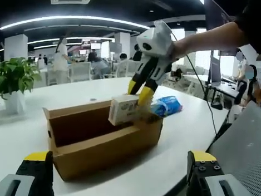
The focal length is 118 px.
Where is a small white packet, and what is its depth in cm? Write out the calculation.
Pixel: (124, 109)
Edges: (122, 122), (124, 94)
Size in pixels = sqrt((124 - 122)^2 + (122 - 94)^2) = 28 px
Real size: about 6.6 cm
Distance = focal length * real size / size in pixels = 118 * 6.6 / 28 = 27.8 cm
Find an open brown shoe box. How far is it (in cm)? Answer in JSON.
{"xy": [103, 135], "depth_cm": 38.2}
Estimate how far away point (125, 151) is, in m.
0.266
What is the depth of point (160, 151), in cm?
31.1
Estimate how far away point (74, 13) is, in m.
3.307
